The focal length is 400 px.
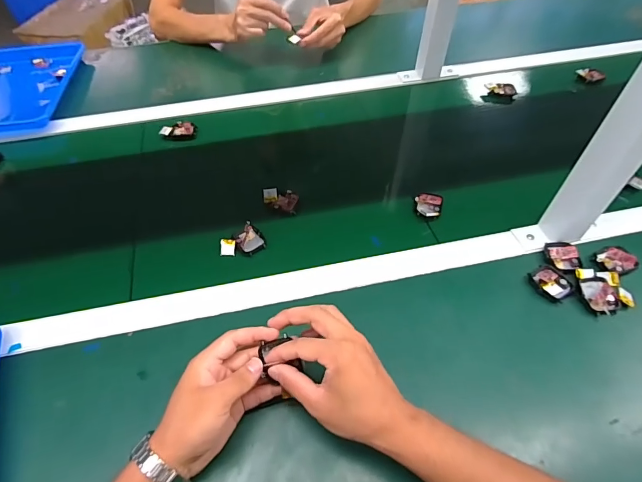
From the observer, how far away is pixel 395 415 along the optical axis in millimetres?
329

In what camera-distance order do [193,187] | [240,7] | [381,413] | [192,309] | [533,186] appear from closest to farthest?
[381,413]
[192,309]
[533,186]
[240,7]
[193,187]

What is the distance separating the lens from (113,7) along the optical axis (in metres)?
2.016

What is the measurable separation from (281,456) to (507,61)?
0.822 meters

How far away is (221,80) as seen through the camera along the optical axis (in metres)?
0.877

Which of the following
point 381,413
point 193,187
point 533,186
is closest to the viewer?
point 381,413

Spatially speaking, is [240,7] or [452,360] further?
[240,7]

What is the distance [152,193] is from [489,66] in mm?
975

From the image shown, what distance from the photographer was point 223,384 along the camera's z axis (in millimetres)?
349

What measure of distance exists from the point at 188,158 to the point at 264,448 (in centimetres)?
100.4

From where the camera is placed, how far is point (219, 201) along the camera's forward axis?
1296 mm

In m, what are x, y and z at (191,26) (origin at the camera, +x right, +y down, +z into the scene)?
(-0.283, -0.465, 0.854)

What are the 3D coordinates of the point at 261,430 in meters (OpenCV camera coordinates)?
(-0.060, 0.189, 0.397)

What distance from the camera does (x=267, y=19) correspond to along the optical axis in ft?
2.537

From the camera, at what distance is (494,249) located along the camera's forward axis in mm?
534

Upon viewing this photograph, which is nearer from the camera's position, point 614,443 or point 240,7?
point 614,443

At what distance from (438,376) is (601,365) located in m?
0.170

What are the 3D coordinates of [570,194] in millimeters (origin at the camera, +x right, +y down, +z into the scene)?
(300, -56, 497)

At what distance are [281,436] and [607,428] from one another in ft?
1.033

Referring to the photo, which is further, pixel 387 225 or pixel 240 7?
pixel 240 7

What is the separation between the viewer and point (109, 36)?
1.505 meters

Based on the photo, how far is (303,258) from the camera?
0.541m

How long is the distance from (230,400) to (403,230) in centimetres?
33.0
